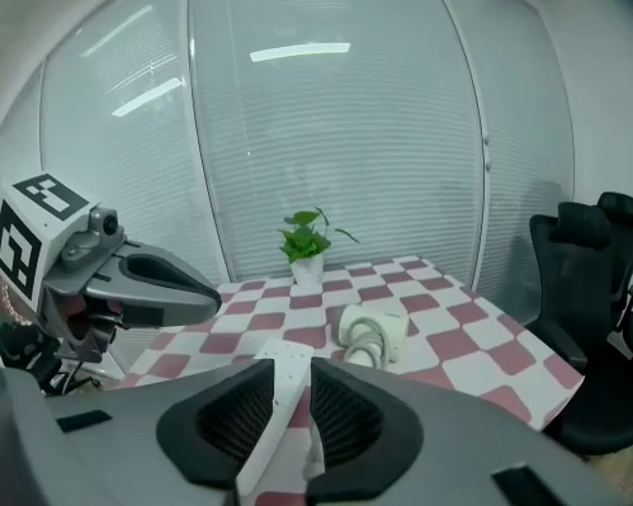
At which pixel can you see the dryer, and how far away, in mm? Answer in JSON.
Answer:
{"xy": [373, 331], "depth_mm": 264}

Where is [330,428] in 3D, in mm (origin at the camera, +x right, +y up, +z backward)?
(9, -88, -76)

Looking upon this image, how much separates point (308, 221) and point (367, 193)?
26.1 centimetres

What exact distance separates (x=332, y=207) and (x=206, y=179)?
0.45 metres

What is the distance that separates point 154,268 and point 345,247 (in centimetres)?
62.4

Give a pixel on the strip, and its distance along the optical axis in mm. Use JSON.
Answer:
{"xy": [279, 431], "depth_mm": 169}

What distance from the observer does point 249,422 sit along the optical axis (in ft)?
0.23

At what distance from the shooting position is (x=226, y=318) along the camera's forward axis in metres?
0.43

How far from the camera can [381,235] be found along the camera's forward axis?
708 millimetres

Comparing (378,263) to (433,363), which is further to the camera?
(378,263)

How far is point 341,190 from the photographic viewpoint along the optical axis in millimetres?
650

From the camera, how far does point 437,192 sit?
674mm

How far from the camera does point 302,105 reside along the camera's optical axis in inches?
21.66

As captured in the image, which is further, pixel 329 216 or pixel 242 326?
pixel 329 216

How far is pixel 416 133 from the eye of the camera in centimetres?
60.5

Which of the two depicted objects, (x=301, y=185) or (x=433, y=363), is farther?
(x=301, y=185)

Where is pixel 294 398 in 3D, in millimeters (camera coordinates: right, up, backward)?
(-24, -189, -209)

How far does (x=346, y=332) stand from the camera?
0.29 meters

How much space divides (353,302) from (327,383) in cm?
38.9
